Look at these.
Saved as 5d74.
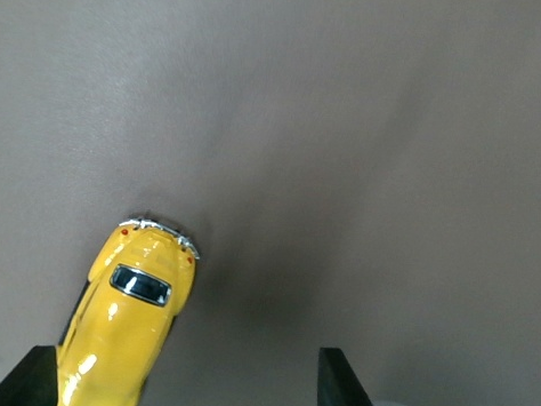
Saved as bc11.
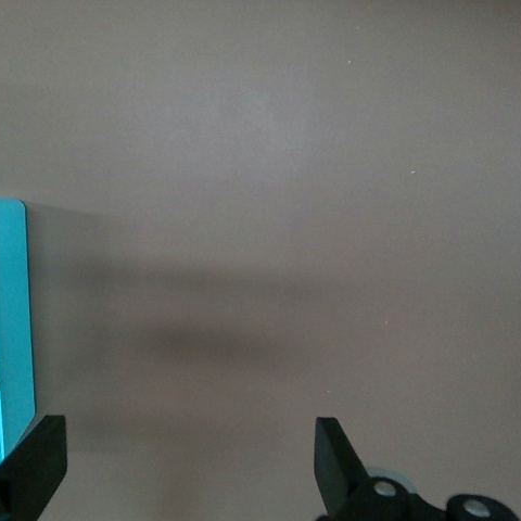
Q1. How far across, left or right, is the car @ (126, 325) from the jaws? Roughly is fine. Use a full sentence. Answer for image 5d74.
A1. To be in line with the car @ (126, 325), the fingertips should slide 3 centimeters to the left.

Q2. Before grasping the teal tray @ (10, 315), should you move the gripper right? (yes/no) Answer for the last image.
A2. no

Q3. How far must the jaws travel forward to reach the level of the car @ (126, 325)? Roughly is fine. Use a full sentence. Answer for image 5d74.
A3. Looking down the gripper's axis, the fingertips are behind the car @ (126, 325) by 2 centimeters.

